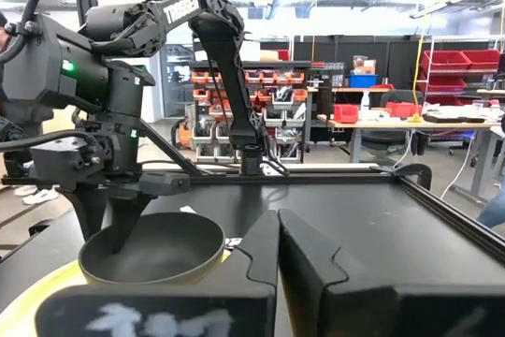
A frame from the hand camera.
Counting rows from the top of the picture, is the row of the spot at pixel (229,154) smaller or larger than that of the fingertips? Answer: smaller
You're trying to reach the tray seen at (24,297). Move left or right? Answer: left
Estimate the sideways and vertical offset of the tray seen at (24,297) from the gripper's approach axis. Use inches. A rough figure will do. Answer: left: 10 inches, then down: 7 inches
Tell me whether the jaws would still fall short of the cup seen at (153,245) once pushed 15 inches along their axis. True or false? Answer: false
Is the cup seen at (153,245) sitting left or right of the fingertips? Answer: left
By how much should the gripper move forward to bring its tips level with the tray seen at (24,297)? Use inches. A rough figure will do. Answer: 6 inches
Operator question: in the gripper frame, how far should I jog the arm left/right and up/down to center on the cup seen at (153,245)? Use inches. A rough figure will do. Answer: left: 5 inches, then down: 7 inches
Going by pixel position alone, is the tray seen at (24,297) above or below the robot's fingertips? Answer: below
